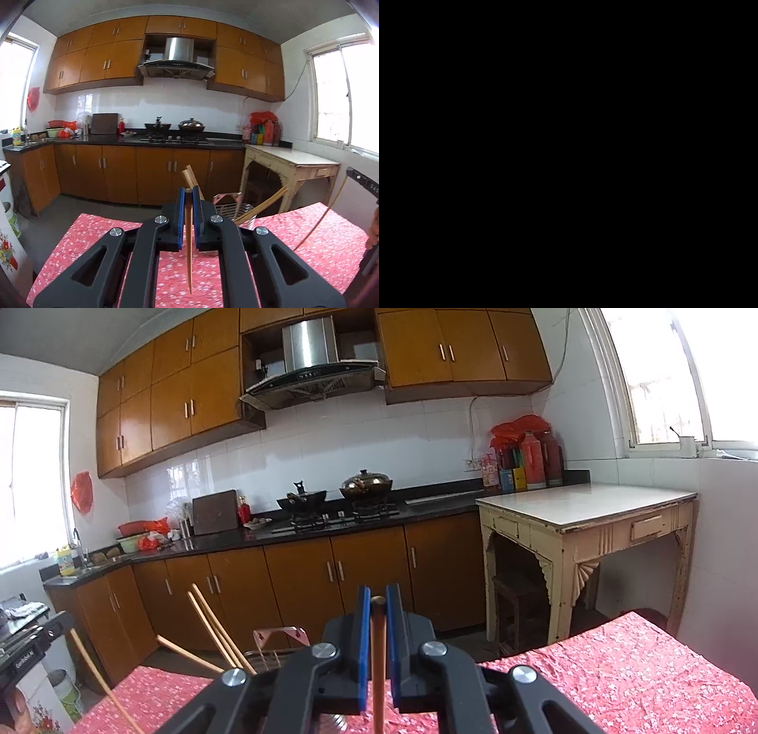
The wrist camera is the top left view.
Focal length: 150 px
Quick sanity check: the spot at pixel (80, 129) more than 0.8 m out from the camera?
yes
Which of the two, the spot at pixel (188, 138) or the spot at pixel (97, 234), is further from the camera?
the spot at pixel (188, 138)
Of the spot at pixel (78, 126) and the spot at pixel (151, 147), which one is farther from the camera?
the spot at pixel (78, 126)
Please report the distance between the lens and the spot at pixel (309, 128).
1.27 m
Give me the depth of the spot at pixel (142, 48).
1.29 m
